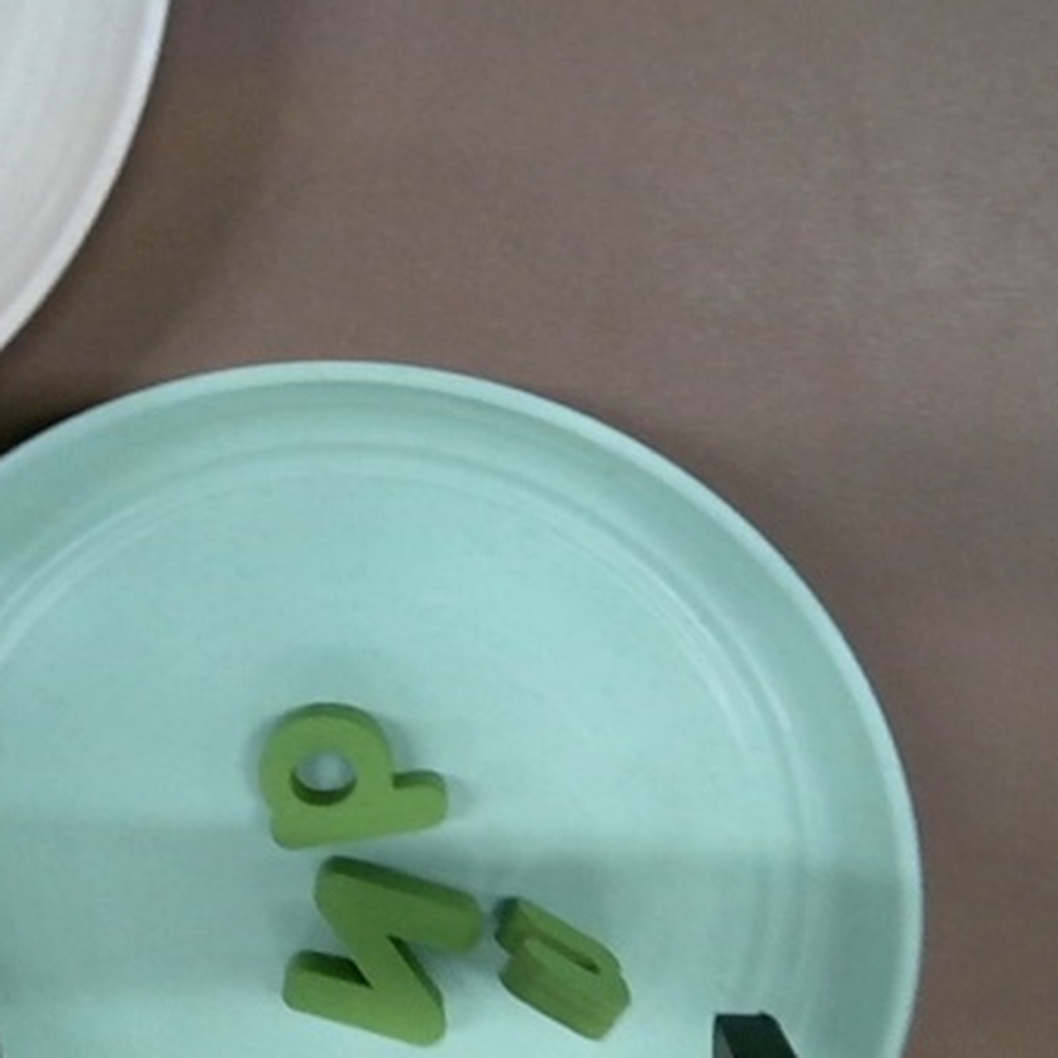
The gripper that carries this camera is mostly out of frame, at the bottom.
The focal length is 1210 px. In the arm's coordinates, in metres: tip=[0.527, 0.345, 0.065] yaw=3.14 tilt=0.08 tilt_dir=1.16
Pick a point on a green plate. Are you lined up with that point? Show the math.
Green plate: at (20, 841)
Where the gripper would land: (388, 849)
Error right in the image ≈ -0.070 m
Error up in the image ≈ 0.003 m
Image right, in the arm's axes = (cos(yaw), sin(yaw)) = (cos(3.14), sin(3.14)) = (-1.000, 0.002)
Image up, in the arm's axes = (-sin(yaw), cos(yaw)) = (-0.002, -1.000)
Move = error right × image right + error up × image up = -0.070 × (-1.000, 0.002) + 0.003 × (-0.002, -1.000) = (0.070, -0.003) m
Goal = tip + move = (0.527, 0.345) + (0.070, -0.003) = (0.597, 0.342) m
Distance to move = √(0.070² + (-0.003)²) = 0.070 m
Lined up (within 0.02 m)? 0.070 ≥ 0.02, so no
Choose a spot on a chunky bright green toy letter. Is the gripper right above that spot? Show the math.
Chunky bright green toy letter: at (381, 994)
Where the gripper would land: (388, 849)
Error right in the image ≈ -0.002 m
Error up in the image ≈ -0.026 m
Image right, in the arm's axes = (cos(yaw), sin(yaw)) = (cos(3.14), sin(3.14)) = (-1.000, 0.002)
Image up, in the arm's axes = (-sin(yaw), cos(yaw)) = (-0.002, -1.000)
Move = error right × image right + error up × image up = -0.002 × (-1.000, 0.002) + (-0.026) × (-0.002, -1.000) = (0.002, 0.026) m
Goal = tip + move = (0.527, 0.345) + (0.002, 0.026) = (0.529, 0.371) m
Distance to move = √(0.002² + 0.026²) = 0.026 m
Lined up (within 0.02 m)? 0.026 ≥ 0.02, so no
